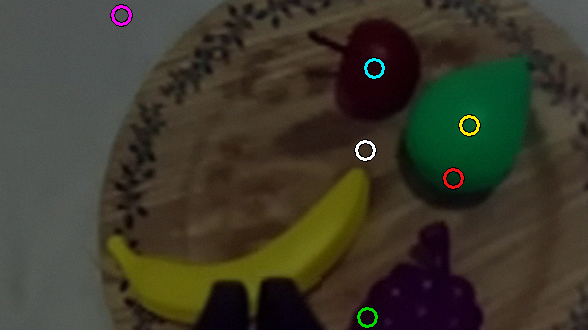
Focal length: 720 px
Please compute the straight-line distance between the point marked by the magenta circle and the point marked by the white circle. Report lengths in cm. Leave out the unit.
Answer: 20.4
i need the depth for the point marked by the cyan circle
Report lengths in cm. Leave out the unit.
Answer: 40.8
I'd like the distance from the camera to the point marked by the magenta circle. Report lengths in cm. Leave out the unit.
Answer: 50.3
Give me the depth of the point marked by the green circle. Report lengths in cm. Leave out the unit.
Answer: 36.7
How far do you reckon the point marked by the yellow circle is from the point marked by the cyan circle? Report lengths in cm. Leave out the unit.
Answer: 6.9
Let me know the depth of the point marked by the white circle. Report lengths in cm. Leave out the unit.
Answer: 44.0
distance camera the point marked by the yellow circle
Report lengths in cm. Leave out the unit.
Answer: 37.0
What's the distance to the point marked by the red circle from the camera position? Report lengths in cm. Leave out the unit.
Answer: 38.0
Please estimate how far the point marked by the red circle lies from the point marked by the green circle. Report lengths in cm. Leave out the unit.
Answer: 8.7
